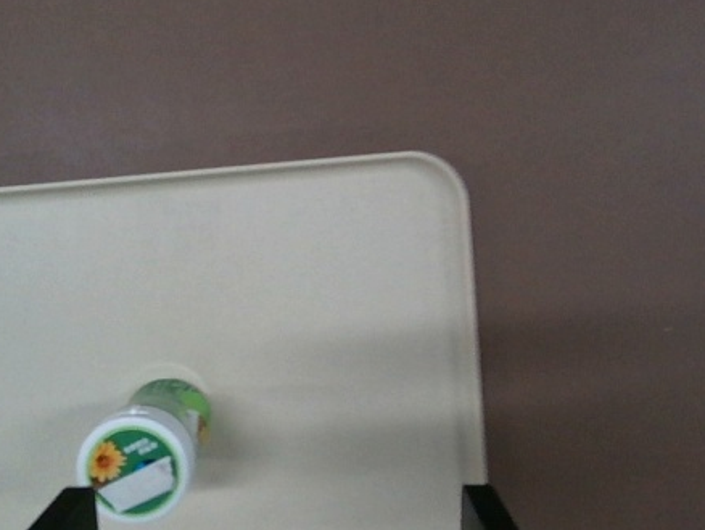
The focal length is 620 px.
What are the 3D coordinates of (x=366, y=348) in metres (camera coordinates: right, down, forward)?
(0.008, 0.052, 0.384)

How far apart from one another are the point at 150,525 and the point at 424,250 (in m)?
0.243

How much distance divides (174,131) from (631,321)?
0.308 m

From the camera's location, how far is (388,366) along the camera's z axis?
0.385m

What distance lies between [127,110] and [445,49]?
19.4 centimetres

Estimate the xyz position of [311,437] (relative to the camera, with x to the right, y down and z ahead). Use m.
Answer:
(-0.026, 0.108, 0.384)

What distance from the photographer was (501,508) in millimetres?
125

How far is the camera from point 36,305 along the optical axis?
36.6 cm

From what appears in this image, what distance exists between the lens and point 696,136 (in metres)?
0.396

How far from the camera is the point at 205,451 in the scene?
380 millimetres

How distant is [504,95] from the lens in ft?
1.260

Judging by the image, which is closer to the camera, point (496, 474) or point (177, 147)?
point (177, 147)

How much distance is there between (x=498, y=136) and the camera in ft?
1.264

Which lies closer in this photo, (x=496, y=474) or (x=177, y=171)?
(x=177, y=171)

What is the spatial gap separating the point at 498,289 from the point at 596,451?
0.410ft

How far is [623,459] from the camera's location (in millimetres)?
405

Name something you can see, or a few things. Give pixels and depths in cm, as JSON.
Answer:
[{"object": "gum", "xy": [142, 459], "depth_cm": 29.2}, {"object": "tray", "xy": [330, 276], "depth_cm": 37.9}]
